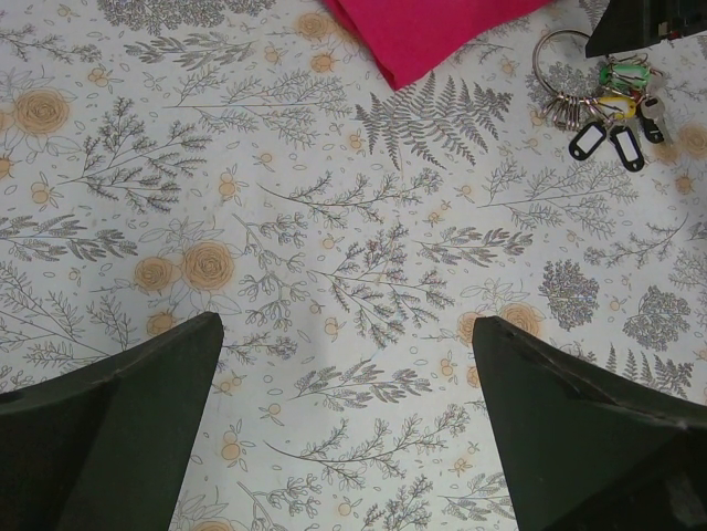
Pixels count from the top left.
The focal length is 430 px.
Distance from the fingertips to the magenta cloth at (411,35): 34 cm.
